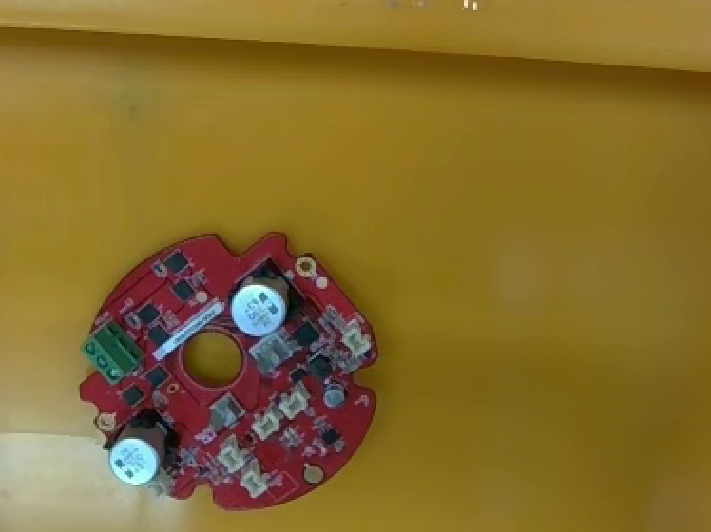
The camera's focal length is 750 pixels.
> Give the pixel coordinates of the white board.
White board not visible.
